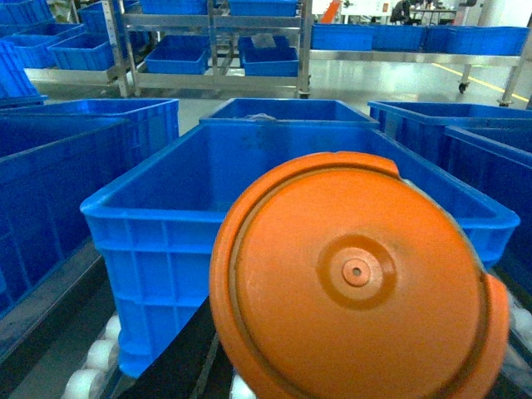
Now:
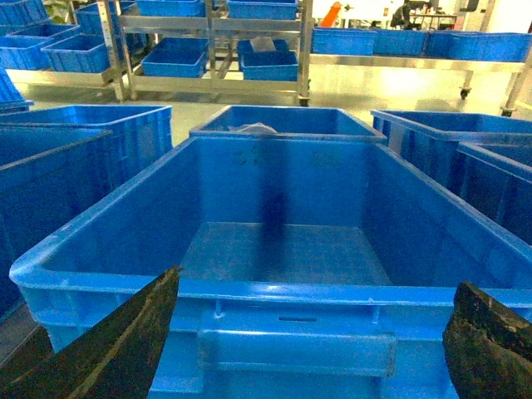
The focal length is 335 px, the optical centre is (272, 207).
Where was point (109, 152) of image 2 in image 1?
[126, 139]
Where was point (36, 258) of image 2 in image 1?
[98, 200]
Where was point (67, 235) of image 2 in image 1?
[116, 188]
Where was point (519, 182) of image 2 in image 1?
[494, 157]
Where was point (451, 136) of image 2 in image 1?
[439, 121]
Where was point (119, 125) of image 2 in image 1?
[133, 115]
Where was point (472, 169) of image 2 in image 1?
[457, 149]
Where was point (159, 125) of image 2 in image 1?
[167, 117]
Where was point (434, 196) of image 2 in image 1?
[415, 165]
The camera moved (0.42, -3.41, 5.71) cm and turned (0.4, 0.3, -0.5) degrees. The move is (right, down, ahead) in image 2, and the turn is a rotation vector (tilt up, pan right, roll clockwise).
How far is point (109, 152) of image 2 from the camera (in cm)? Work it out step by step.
Match in image 1: (126, 139)
Lens distortion: small
Corrected for the turn = (126, 139) rotated by (-0.4, -0.3, 0.5) degrees = (125, 140)
Parallax in x = 125 - 109 = 16 px
Pixels from centre = 125 - 272 = -147 px
Depth = (focal length · move right - pixels from centre · move ahead) / parallax = (335 · 0.42 - (-147) · 5.71) / 16 = (140.7 - (-839.37)) / 16 = 980.07 / 16 = 61.3 cm
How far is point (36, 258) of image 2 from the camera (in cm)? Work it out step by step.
Match in image 1: (98, 200)
Lens distortion: small
Corrected for the turn = (98, 200) rotated by (-0.4, -0.3, 0.5) degrees = (96, 201)
Parallax in x = 96 - 36 = 60 px
Pixels from centre = 96 - 272 = -176 px
Depth = (focal length · move right - pixels from centre · move ahead) / parallax = (335 · 0.42 - (-176) · 5.71) / 60 = (140.7 - (-1004.96)) / 60 = 1145.66 / 60 = 19.1 cm
